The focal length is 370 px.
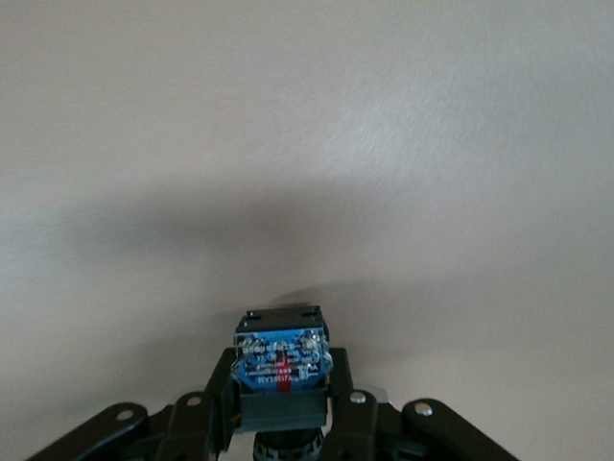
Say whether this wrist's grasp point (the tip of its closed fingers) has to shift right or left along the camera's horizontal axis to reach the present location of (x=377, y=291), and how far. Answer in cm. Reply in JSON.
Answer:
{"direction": "right", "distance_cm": 4.3}

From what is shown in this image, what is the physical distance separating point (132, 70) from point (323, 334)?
14.0 cm

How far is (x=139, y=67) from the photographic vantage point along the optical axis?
0.535ft

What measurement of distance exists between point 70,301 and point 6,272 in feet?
0.108

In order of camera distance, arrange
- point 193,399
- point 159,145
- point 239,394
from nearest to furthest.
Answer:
point 193,399 < point 239,394 < point 159,145

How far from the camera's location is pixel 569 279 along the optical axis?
0.575 feet

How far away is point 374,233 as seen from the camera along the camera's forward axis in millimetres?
173

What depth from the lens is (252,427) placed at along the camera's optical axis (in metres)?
0.134

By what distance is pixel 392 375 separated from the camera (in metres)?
0.182

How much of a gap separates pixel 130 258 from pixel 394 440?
0.137m

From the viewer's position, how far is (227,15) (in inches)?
6.31

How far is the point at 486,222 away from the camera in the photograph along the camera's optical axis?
0.172 metres

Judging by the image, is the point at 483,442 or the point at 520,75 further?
the point at 520,75

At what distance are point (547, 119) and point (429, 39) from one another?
0.064 meters

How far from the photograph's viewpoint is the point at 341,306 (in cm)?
17.7

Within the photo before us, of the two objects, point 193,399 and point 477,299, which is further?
point 477,299

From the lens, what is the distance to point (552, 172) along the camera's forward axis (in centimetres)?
16.9

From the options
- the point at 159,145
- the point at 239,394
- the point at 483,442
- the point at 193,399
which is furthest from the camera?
the point at 159,145

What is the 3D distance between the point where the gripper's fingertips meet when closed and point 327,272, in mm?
47

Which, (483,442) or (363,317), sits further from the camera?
(363,317)

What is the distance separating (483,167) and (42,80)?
0.202 metres

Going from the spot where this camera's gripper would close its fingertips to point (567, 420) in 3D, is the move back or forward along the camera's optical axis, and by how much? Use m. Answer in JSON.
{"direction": "forward", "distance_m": 0.021}

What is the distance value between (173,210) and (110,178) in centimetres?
3.2

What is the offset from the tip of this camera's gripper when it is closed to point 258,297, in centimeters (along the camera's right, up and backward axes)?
(-1.3, 2.9, -1.3)

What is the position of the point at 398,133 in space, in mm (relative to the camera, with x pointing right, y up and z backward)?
(40, 44, -167)

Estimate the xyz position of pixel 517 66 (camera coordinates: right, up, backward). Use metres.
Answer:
(0.092, 0.073, -0.163)

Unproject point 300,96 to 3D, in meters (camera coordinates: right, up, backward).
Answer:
(-0.004, 0.060, -0.165)
